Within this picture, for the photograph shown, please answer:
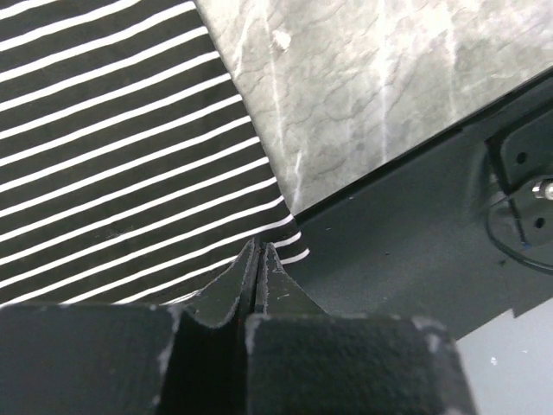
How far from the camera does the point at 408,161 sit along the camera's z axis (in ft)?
0.556

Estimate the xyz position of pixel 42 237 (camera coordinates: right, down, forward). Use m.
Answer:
(-0.104, 0.012, 0.150)

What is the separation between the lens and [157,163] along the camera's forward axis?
150 millimetres

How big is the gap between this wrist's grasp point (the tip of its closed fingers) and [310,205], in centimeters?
3.6

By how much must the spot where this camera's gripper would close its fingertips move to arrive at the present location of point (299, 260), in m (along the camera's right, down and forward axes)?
(0.018, 0.008, 0.023)

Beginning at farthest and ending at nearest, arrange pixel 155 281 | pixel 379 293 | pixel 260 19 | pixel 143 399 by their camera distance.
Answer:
pixel 379 293
pixel 155 281
pixel 260 19
pixel 143 399

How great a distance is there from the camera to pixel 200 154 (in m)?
0.152

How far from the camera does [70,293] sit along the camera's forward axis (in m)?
0.159

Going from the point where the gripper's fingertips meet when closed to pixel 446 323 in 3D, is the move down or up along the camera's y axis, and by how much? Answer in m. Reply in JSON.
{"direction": "down", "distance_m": 0.050}

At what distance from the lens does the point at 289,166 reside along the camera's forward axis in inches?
6.32

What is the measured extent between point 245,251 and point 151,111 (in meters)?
0.073

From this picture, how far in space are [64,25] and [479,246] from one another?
226 millimetres

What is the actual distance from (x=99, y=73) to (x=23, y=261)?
91 mm

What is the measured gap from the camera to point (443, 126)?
6.63 inches

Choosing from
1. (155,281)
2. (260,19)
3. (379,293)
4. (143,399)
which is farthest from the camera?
(379,293)

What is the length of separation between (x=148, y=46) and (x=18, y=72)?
51 mm

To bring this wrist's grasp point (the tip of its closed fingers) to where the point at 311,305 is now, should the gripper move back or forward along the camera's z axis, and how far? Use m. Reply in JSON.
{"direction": "back", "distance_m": 0.069}

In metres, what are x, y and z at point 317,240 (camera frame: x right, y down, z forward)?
(0.021, 0.016, 0.171)

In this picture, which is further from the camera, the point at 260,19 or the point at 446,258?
the point at 446,258

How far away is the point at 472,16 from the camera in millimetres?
157

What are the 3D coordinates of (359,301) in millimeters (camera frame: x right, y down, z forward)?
(46, 50, 184)

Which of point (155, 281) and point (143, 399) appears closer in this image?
point (143, 399)

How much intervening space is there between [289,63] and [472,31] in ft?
0.294

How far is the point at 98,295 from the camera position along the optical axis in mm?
161

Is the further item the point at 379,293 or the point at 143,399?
the point at 379,293

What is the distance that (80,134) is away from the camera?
0.466ft

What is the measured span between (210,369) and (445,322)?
7.35 inches
